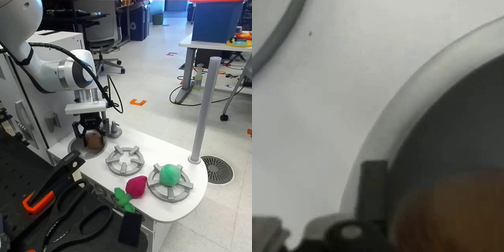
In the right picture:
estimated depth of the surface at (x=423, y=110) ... 19.0 centimeters.
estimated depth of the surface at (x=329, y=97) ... 20.0 centimeters.
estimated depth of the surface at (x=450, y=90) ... 19.1 centimeters.
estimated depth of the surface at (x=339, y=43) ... 20.1 centimeters.
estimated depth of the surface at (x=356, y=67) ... 20.0 centimeters.
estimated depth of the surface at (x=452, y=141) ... 19.6 centimeters.
